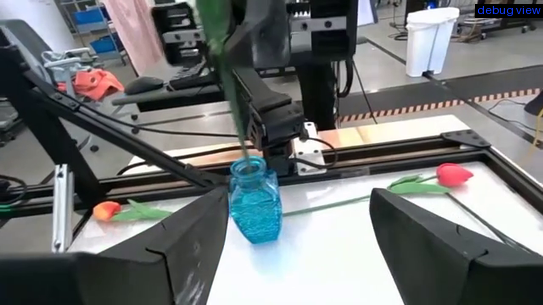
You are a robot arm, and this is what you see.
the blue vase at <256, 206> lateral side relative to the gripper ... left
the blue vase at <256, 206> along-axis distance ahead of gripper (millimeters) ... 214
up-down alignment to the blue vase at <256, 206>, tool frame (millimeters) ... down 131
